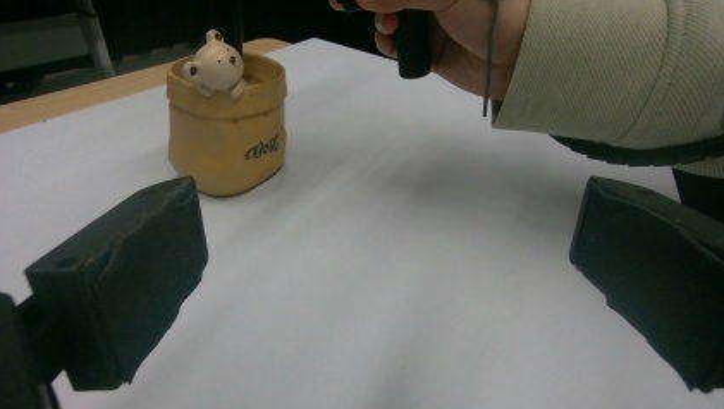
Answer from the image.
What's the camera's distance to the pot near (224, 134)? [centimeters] 23.6 cm.
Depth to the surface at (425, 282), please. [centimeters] 22.6 cm.
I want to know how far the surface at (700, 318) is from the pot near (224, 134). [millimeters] 235 mm.
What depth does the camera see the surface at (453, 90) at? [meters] 0.492 m.
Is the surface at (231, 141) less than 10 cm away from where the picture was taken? No.
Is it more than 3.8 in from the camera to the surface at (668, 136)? Yes.
